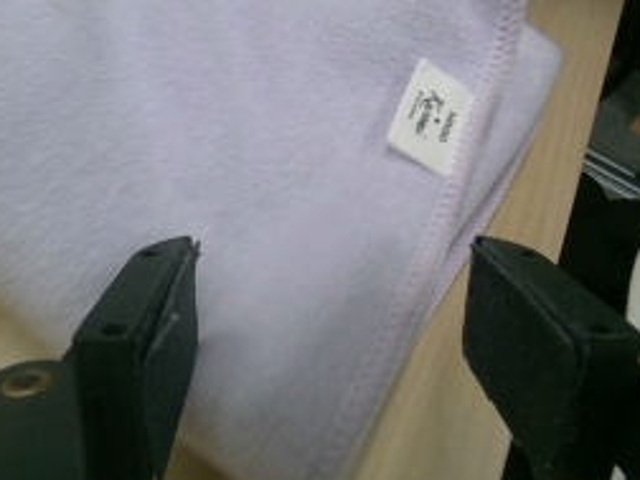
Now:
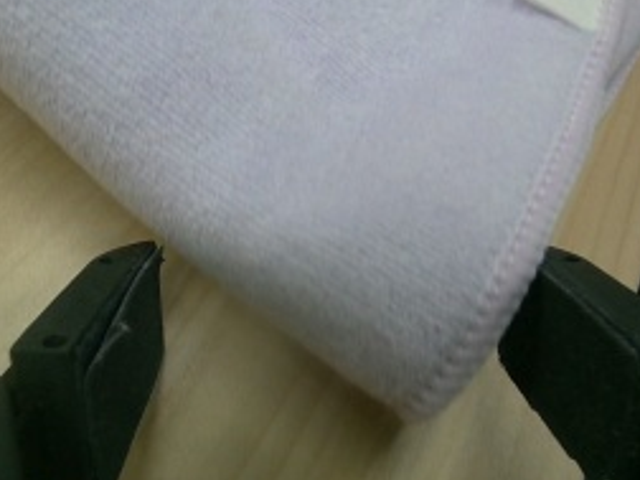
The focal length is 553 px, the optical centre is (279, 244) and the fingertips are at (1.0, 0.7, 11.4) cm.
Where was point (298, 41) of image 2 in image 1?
[195, 202]
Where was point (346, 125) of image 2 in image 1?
[235, 270]
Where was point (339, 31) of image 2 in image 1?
[230, 189]
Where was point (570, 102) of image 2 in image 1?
[424, 240]
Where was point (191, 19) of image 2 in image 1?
[103, 196]
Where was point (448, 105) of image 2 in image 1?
[318, 249]
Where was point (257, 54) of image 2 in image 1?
[160, 218]
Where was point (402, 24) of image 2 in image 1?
[286, 176]
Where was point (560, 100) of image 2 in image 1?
[415, 238]
